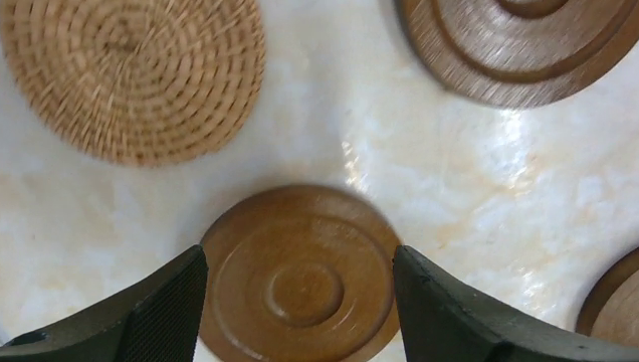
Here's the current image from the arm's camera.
Looking through the camera, the spot at x=165, y=7 is about 6.4 inches away.
As far as I can tell, the spot at x=28, y=47 is 6.4 inches from the camera.
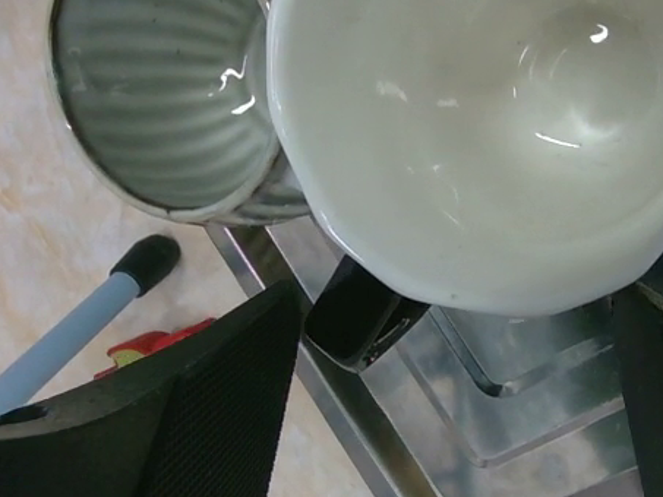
Looking through the camera, the spot at x=242, y=142 is about 9.9 inches away.
As far as I can tell, the spot at x=321, y=391 is 10.5 inches from the camera.
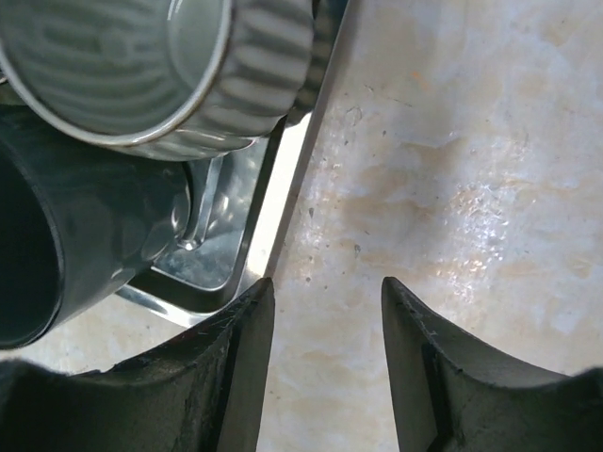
Looking through the camera, the spot at x=588, y=365 is about 7.3 inches away.
As far as I can tell, the spot at x=307, y=289 is 8.6 inches from the camera.
